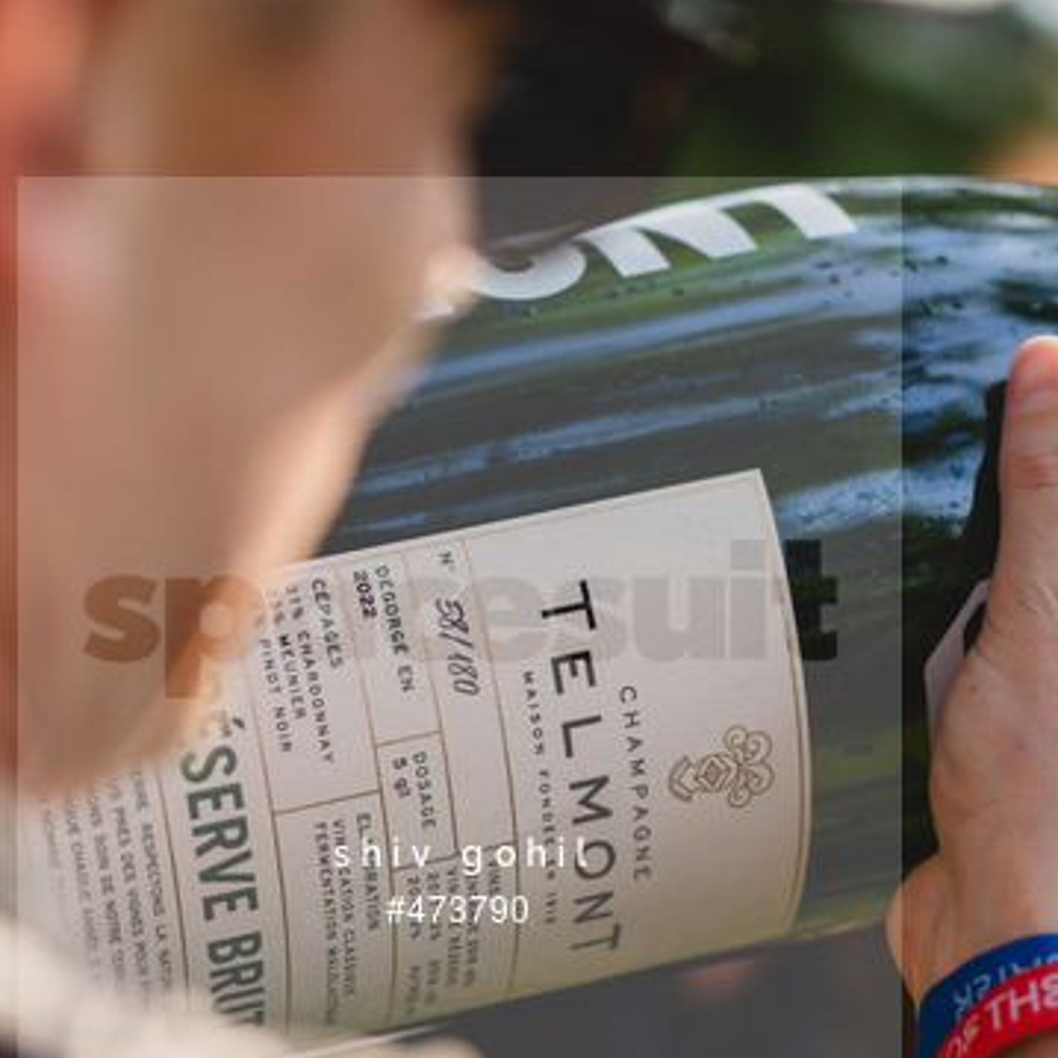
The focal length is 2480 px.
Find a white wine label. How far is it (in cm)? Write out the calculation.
Position in the image: (458, 779)
Opposite edges: (45, 932), (794, 649)
Size in the image = √((794 - 45)² + (932 - 649)²) = 801 px
Physical size ≈ 20.9 cm
Distance from the camera = focal length × physical size / size in the image = 2480 × 20.9 / 801 = 64.7 cm
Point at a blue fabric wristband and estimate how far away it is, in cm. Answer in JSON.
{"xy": [997, 974], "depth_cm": 60.7}
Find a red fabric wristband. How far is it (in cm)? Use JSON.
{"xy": [1027, 1021], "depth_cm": 59.3}
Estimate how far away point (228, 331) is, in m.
0.451
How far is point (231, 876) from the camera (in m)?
0.629
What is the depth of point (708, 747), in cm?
66.7
